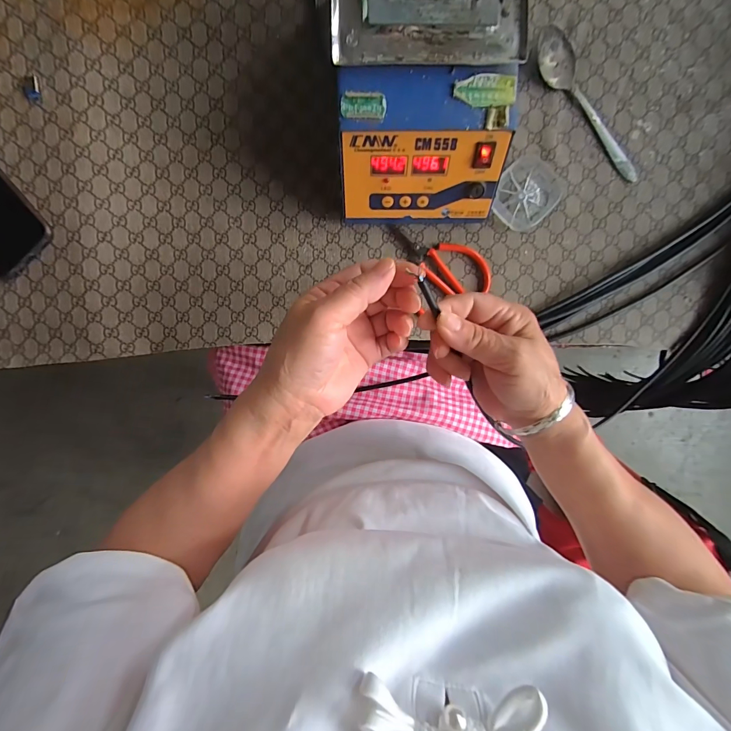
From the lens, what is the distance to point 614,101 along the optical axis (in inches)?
13.60

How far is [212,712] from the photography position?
0.14m

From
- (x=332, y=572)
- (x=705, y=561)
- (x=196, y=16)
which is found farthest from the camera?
(x=196, y=16)

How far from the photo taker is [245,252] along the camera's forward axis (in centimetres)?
37.1

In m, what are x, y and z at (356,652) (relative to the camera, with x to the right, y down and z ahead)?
(-0.004, 0.119, 0.155)

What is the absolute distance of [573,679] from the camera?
6.24 inches

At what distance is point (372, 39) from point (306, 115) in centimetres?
11.0

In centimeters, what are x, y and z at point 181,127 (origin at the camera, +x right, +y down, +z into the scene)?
(-17.5, -22.6, 35.5)

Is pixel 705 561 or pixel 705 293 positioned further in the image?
pixel 705 293

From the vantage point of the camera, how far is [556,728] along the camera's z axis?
0.15 meters

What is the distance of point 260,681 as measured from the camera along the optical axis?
148mm

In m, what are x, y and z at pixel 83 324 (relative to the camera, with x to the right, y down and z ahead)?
(-0.273, -0.040, 0.361)

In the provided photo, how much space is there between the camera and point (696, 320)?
35.9 centimetres

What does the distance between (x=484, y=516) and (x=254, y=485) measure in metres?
0.16

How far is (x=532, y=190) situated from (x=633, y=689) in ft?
1.21

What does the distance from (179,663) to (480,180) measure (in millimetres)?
363

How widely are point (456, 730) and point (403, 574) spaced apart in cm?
5.7

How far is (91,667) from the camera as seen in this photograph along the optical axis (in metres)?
0.17

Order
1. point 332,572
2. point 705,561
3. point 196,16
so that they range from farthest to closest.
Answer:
point 196,16
point 705,561
point 332,572

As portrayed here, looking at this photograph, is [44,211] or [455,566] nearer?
[455,566]

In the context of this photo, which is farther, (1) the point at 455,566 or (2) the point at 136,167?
(2) the point at 136,167

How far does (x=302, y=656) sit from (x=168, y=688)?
5.2cm

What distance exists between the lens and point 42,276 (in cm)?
35.5
